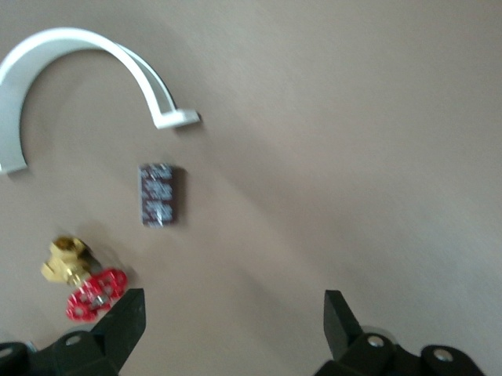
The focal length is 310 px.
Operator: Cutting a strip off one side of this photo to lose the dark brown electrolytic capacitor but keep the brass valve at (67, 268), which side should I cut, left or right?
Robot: right
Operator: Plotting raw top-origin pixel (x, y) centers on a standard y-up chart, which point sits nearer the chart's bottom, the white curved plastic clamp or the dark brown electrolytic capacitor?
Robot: the white curved plastic clamp
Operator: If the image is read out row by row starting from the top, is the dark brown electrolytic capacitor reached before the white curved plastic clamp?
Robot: no
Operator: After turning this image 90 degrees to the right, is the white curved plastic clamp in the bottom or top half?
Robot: top
